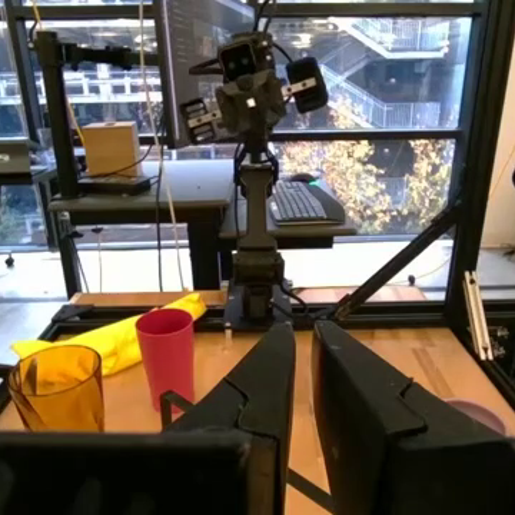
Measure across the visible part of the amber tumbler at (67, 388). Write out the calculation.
Actual size ≈ 9.0 cm
Edge pixels: (9, 388), (102, 388)
Size in the image = 102 − 9 = 93 px
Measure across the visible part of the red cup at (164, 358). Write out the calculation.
Actual size ≈ 6.5 cm
Edge pixels: (143, 363), (192, 352)
Size in the image = √((192 − 143)² + (363 − 352)²) = 50 px
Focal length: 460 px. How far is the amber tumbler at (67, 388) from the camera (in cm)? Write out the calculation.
Depth = focal length × actual size / size in the image = 460 × 9.0 / 93 = 44.5 cm
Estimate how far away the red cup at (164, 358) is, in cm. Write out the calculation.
Depth = focal length × actual size / size in the image = 460 × 6.5 / 50 = 59.8 cm
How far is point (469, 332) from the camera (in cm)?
81.2
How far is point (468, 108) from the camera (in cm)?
74.1
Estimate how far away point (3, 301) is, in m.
3.09
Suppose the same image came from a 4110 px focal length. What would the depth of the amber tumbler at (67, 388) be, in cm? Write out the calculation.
Depth = focal length × actual size / size in the image = 4110 × 9.0 / 93 = 397.7 cm
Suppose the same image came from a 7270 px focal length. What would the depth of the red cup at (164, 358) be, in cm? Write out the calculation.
Depth = focal length × actual size / size in the image = 7270 × 6.5 / 50 = 945.1 cm
